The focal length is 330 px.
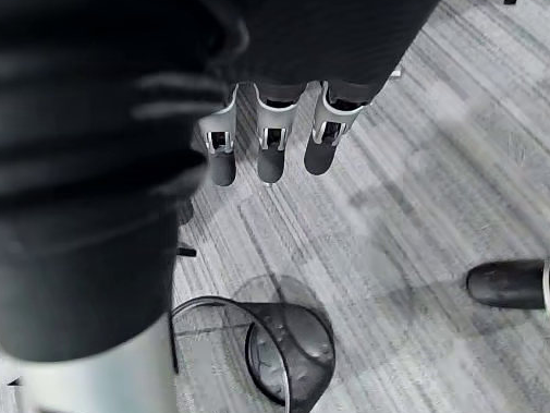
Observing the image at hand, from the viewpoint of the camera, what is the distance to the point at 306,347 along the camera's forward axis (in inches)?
23.21

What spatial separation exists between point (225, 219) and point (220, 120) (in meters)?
0.606

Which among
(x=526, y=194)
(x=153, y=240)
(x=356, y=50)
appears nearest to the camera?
(x=153, y=240)

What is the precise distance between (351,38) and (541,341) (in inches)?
23.03

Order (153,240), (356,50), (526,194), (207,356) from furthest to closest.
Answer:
(207,356) > (526,194) > (356,50) > (153,240)

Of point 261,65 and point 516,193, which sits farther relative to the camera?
point 516,193

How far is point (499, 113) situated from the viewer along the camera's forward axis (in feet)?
1.812

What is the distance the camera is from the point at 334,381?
58.2cm

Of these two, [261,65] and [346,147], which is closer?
[261,65]

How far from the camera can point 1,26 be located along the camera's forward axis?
3.5cm

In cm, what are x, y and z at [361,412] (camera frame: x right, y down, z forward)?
(13.9, 33.8, 55.8)

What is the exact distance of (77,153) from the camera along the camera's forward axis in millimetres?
44

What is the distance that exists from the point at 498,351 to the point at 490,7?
22.34 inches

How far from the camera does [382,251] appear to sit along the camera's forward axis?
0.580m

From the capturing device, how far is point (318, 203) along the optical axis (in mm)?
643

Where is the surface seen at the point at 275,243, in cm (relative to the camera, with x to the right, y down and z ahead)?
(-0.2, 7.6, 66.9)

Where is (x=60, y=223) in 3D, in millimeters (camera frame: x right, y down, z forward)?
(-31, 3, 45)

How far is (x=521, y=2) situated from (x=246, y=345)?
0.783m

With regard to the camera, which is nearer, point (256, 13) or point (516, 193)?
point (256, 13)

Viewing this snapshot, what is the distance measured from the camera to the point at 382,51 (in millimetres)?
81

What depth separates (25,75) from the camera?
0.038m

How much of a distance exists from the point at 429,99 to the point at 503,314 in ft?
1.188

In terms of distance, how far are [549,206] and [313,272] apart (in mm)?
374
